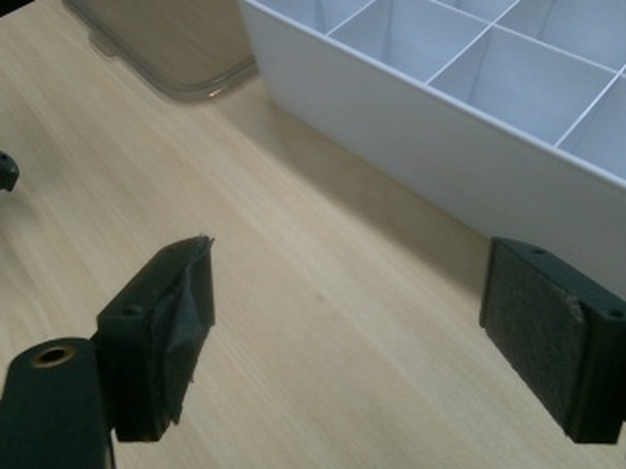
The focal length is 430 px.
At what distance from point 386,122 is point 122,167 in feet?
0.547

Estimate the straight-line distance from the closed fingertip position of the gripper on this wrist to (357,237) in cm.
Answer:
10.9

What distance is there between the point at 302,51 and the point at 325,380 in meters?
0.151

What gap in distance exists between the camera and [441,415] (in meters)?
0.174

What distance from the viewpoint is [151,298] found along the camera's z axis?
0.070 metres

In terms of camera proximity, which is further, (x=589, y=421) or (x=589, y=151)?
(x=589, y=151)

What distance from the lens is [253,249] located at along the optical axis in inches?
8.79

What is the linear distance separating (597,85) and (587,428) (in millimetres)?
178

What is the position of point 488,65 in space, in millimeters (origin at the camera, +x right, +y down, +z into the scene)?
(92, -89, 225)

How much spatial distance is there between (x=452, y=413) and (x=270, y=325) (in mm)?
87

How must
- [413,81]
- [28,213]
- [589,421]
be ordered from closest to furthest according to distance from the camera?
[589,421]
[413,81]
[28,213]

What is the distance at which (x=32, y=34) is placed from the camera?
0.348 meters

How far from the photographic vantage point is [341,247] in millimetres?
218

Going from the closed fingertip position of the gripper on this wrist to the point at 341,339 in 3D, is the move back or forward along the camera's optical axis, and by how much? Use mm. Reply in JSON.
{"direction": "forward", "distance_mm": 82}

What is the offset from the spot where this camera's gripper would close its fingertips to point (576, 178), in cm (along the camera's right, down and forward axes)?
(7.9, -2.5, 2.7)

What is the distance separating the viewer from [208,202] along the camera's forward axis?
242mm

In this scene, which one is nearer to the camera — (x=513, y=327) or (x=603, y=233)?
(x=513, y=327)

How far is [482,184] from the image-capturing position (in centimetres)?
17.8

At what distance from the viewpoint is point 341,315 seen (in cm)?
20.0

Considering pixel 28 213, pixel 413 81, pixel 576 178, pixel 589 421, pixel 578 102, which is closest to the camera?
pixel 589 421

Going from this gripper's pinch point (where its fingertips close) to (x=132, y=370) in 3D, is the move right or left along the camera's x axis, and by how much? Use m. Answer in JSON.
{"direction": "left", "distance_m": 0.036}

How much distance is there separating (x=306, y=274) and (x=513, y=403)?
10.6cm

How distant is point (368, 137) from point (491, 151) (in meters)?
0.073

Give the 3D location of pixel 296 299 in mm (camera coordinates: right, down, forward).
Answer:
(-8, 32, 206)

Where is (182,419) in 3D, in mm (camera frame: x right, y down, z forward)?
(-57, 80, 183)

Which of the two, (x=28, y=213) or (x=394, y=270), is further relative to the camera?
(x=28, y=213)

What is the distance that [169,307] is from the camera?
2.84 inches
